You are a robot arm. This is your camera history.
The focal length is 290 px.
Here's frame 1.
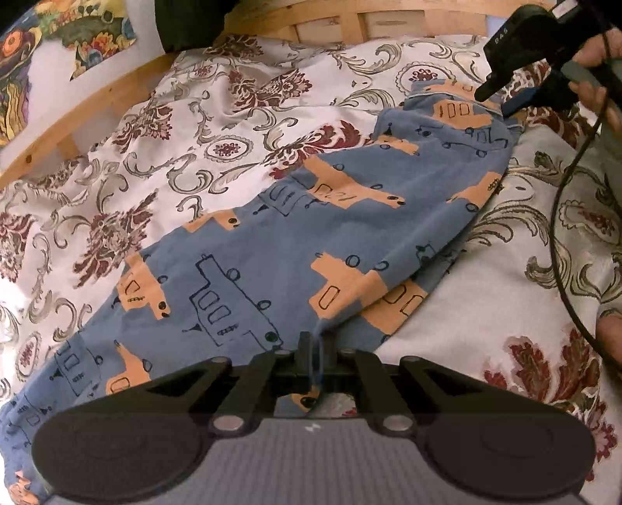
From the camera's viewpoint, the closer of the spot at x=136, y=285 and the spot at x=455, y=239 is the spot at x=455, y=239.
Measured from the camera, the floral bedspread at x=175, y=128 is 45.9 cm away.
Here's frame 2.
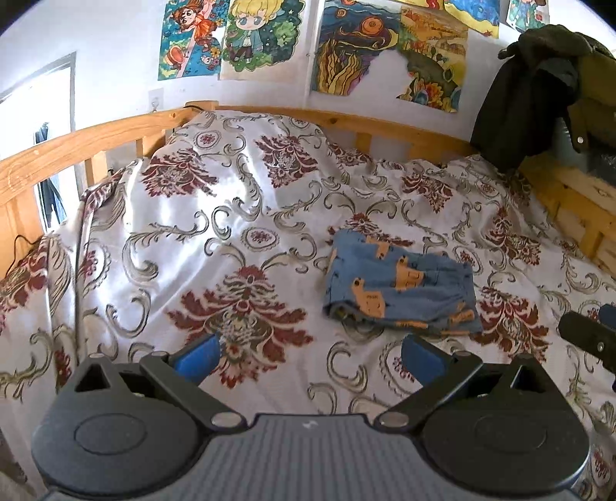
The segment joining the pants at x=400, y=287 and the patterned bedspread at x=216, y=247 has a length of 27.2 cm.
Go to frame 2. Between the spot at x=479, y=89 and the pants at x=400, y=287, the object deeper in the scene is the spot at x=479, y=89.
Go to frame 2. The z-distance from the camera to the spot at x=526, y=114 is 50.3 cm.
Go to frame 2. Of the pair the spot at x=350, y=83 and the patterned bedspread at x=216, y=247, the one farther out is the spot at x=350, y=83.
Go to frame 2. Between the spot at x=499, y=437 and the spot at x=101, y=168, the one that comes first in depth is the spot at x=499, y=437.
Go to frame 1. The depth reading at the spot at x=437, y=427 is 5.4 cm.
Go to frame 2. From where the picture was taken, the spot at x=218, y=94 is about 81.2 cm away.
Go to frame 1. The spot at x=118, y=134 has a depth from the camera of 44.8 cm.
